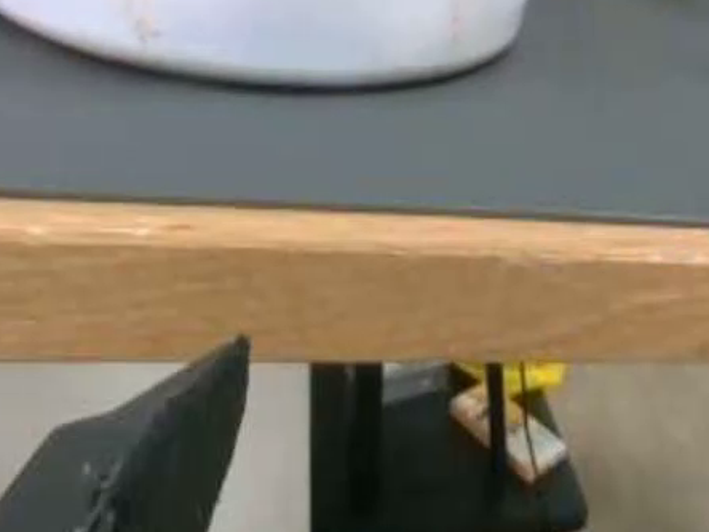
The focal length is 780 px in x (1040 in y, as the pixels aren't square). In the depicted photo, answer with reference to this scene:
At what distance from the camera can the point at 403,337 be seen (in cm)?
17.0

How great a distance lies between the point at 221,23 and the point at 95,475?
131 millimetres

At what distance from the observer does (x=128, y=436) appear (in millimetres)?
100

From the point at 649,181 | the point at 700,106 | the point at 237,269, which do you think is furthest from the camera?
the point at 700,106

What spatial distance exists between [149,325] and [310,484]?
0.915 metres

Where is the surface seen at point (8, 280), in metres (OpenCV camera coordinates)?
(-0.065, 0.003, 0.160)

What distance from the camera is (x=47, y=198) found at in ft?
0.550

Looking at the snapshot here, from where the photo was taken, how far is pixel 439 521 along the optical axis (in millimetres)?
1164

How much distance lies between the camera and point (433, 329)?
17.0 centimetres

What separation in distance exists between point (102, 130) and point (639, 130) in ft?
0.475

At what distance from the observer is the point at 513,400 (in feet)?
4.329

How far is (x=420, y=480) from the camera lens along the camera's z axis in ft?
4.030

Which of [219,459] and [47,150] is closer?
[219,459]

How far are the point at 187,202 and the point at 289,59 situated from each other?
0.056 m

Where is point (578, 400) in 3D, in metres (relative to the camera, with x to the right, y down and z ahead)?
(0.449, 0.199, 1.501)

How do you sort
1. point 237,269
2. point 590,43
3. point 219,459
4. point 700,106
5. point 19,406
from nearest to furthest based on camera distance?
point 219,459
point 237,269
point 700,106
point 590,43
point 19,406

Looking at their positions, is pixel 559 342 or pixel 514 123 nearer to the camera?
pixel 559 342

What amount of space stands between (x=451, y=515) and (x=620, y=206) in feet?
3.419

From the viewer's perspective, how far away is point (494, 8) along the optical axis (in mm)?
241

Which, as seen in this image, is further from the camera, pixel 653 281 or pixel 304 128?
pixel 304 128

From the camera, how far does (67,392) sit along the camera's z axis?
95.9 cm

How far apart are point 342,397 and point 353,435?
6.6 cm

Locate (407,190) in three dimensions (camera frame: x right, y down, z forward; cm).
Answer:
(1.3, -1.3, 18.0)
